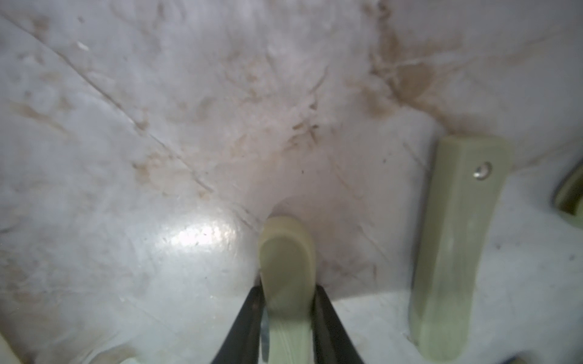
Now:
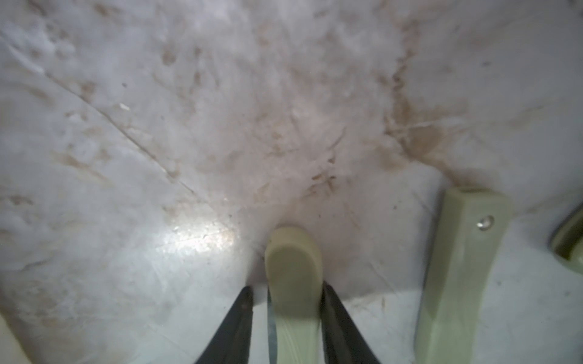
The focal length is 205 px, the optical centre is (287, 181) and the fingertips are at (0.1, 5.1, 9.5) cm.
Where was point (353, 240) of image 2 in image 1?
[341, 199]
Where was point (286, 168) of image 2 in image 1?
[264, 117]
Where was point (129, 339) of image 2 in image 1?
[107, 314]
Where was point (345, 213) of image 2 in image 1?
[330, 168]
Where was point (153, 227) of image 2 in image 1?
[124, 187]
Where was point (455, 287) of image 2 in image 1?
[450, 248]
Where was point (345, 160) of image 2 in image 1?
[328, 106]
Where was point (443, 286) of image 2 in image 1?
[437, 249]
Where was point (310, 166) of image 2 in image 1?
[290, 113]
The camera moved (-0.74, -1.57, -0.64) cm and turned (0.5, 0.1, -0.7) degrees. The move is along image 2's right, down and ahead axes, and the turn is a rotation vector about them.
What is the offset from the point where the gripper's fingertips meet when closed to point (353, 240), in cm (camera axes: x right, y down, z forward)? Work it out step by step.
Same point in image 1: (341, 199)
Lens distortion: small
Without the rotation = (341, 199) rotated by (-0.5, -0.1, 0.7) degrees = (340, 201)
Disparity in y = 201 - 240 = -39 px
Pixels from centre = 201 - 181 = 20 px
Depth = (focal length · move down - pixels from centre · move ahead) / disparity = (205 · (-1.57) - 20 · (-0.64)) / (-39) = (-321.85 - (-12.8)) / (-39) = -309.05 / (-39) = 7.9 cm
Right of the camera ≈ 2.6 cm
Down from the camera ≈ 2.1 cm
From the fingertips = (right, down, depth) - fingertips = (2.6, 2.1, 7.9) - (0.1, 5.1, 9.5) = (2.5, -3.0, -1.6) cm
Would the fingertips close on that exact spot? no
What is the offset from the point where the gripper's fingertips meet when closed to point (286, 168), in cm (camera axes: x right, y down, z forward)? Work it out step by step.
Same point in image 1: (264, 117)
Lens distortion: small
Without the rotation = (264, 117) rotated by (-0.5, -0.1, 0.7) degrees = (264, 119)
Disparity in y = 119 - 168 = -49 px
Pixels from centre = 119 - 181 = -62 px
Depth = (focal length · move down - pixels from centre · move ahead) / disparity = (205 · (-1.57) - (-62) · (-0.64)) / (-49) = (-321.85 - 39.68) / (-49) = -361.53 / (-49) = 7.4 cm
Right of the camera = (x - centre x) · depth / focal length = (286 - 287) · 7.4 / 205 = 0.0 cm
Down from the camera = (y - centre y) · depth / focal length = (168 - 181) · 7.4 / 205 = -0.5 cm
From the fingertips = (right, down, depth) - fingertips = (0.0, -0.5, 7.4) - (0.1, 5.1, 9.5) = (-0.1, -5.6, -2.1) cm
Would the fingertips close on that exact spot? no
